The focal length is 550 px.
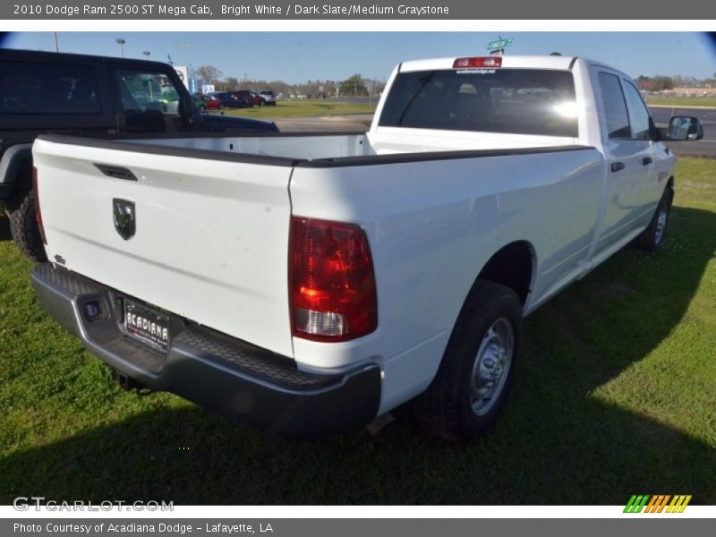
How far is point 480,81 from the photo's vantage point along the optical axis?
414 centimetres

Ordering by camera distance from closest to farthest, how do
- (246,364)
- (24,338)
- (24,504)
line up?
1. (246,364)
2. (24,504)
3. (24,338)

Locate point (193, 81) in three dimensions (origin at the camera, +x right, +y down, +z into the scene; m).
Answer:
(-10.90, -12.39, 36.44)

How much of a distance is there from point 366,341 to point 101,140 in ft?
5.03

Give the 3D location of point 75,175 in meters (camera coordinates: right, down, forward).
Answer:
(-1.30, -0.43, 2.52)

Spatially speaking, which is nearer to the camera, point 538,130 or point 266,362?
point 266,362

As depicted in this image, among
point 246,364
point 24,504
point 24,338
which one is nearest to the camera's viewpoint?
point 246,364

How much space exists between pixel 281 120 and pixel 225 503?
98.6ft

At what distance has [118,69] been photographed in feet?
20.3

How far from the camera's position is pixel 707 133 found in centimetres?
2506

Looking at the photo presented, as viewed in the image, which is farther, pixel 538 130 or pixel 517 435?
pixel 538 130

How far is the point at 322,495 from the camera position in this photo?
8.05 feet

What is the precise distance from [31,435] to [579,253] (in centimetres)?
341

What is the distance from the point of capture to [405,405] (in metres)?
2.89

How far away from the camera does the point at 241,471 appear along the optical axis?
256 cm

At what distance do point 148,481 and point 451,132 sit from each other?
10.2ft

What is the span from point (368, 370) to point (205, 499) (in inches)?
42.1

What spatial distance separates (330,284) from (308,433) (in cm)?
54

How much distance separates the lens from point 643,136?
15.8 feet

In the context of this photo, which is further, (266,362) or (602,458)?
(602,458)

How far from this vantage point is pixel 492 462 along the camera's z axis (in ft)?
8.78

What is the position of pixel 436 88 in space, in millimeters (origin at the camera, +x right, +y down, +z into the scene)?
(622, -1433, 4359)

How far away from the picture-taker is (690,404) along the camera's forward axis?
318 cm
